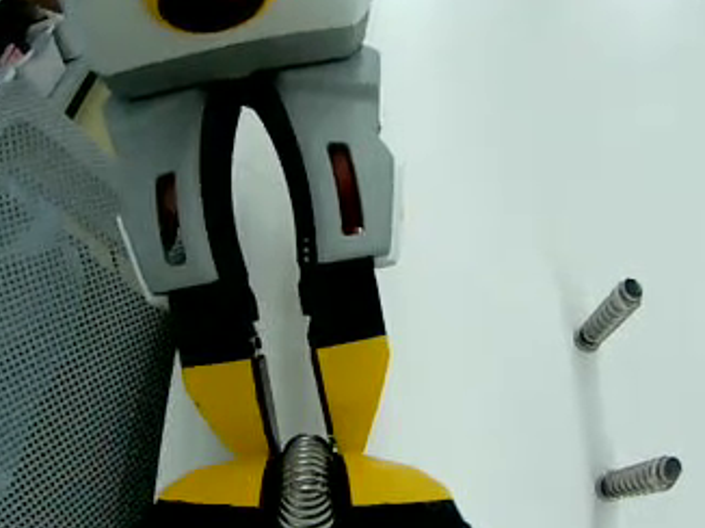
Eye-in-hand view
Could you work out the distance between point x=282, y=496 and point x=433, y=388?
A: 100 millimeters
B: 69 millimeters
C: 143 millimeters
C
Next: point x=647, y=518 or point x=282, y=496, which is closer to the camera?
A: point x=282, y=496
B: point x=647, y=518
A
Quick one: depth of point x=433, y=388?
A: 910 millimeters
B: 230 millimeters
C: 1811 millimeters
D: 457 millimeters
B
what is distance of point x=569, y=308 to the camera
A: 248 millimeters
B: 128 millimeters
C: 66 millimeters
A
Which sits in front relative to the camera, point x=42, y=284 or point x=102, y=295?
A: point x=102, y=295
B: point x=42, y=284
B
